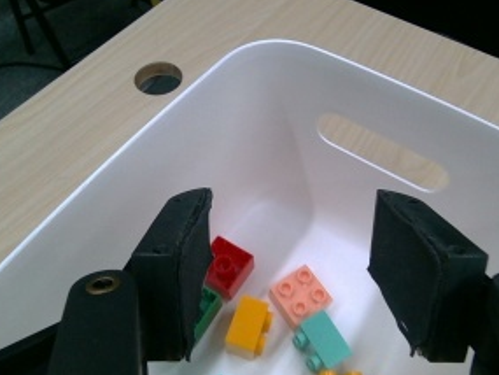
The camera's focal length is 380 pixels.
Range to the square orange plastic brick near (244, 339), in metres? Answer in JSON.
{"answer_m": 0.229}
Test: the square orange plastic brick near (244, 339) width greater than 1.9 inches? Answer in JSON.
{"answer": false}
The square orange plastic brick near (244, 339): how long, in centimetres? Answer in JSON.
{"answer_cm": 3.5}
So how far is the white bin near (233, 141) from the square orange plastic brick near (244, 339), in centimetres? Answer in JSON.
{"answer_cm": 12.1}
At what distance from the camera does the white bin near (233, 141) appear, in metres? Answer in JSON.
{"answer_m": 0.238}
